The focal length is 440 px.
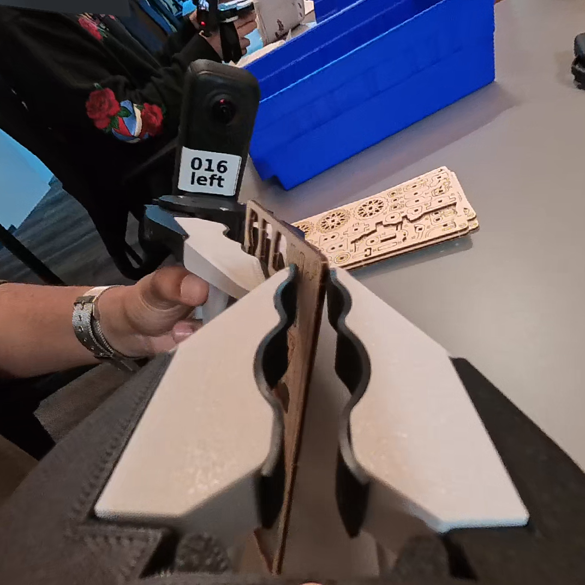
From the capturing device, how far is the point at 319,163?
50.8 centimetres

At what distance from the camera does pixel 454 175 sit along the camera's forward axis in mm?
388

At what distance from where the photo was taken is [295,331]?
15.6 cm

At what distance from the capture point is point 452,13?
0.43 meters

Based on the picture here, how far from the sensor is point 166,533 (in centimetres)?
6.2

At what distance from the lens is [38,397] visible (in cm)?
41.2

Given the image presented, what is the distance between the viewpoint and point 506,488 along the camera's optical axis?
6.5 cm

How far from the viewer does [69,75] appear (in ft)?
2.64

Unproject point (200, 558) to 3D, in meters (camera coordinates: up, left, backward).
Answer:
(-0.035, 0.012, -0.057)

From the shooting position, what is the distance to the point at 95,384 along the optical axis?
1.80 meters
